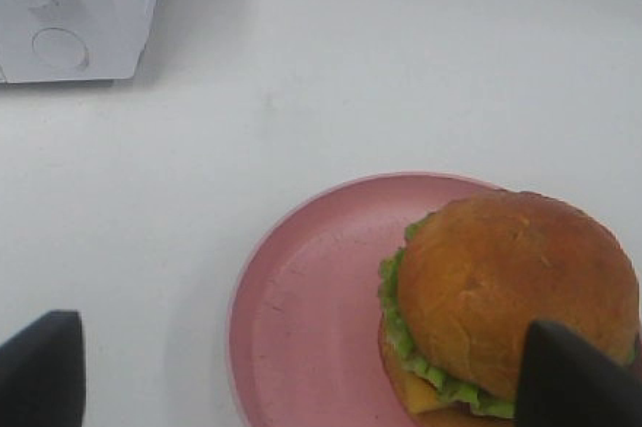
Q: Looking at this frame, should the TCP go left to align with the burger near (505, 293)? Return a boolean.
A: False
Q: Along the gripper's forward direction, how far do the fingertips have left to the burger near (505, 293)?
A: 152 millimeters.
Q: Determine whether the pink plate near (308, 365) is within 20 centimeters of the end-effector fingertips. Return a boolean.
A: False
